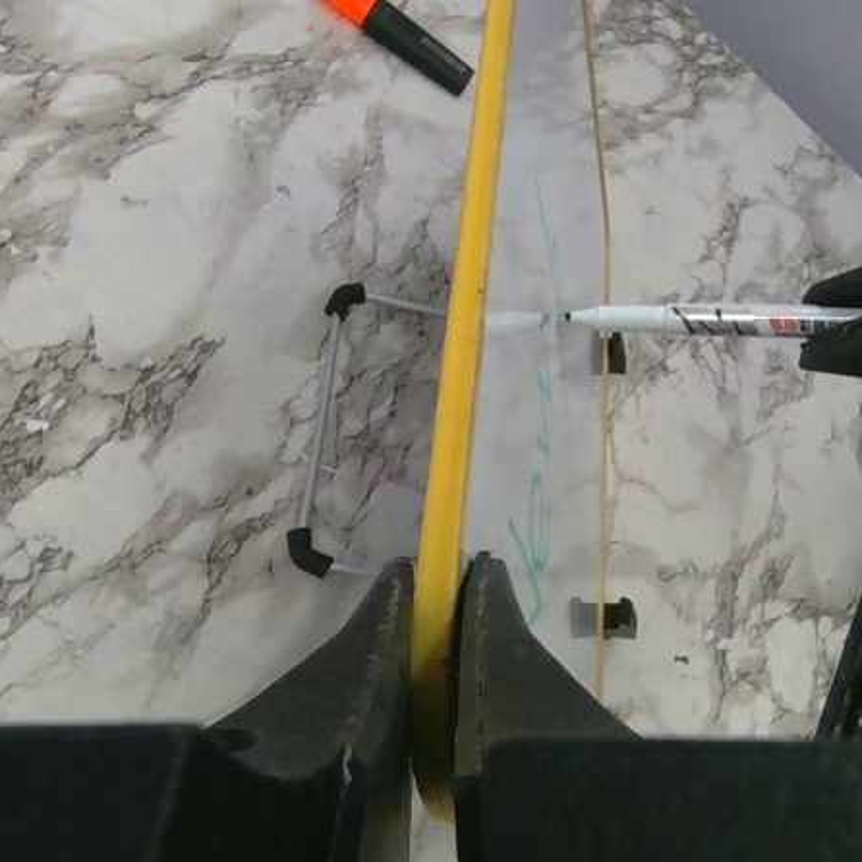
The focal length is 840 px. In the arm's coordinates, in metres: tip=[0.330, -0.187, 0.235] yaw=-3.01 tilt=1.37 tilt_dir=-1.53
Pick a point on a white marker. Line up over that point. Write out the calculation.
White marker: pixel (762, 319)
Where the gripper would land: (235, 757)
Offset right in the image: about 0.110 m
Offset up in the image: about 0.105 m
Image right, in the arm's axes = (cos(yaw), sin(yaw)) = (cos(-3.01), sin(-3.01)) = (-0.991, -0.131)
Image up, in the arm's axes = (-sin(yaw), cos(yaw)) = (0.131, -0.991)
Move = offset right * image right + offset up * image up = 0.110 * (-0.991, -0.131) + 0.105 * (0.131, -0.991) = (-0.095, -0.118) m
Goal = tip + move = (0.330, -0.187) + (-0.095, -0.118) = (0.235, -0.305) m
Distance to move = sqrt((-0.095)^2 + (-0.118)^2) = 0.151 m
Already lined up (within 0.02 m)? 0.151 >= 0.02, so no
